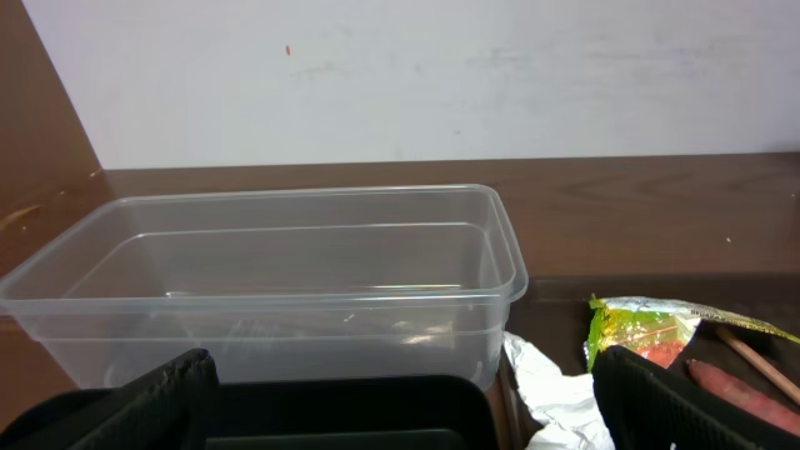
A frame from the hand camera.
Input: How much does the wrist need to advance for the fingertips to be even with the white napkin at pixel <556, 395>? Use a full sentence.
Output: Counting only the direction the gripper points, the white napkin at pixel <556, 395> is ahead of the jaw tips by 0.109 metres.
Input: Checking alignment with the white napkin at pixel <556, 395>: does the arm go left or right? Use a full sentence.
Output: Relative to the end effector, the white napkin at pixel <556, 395> falls on the right.
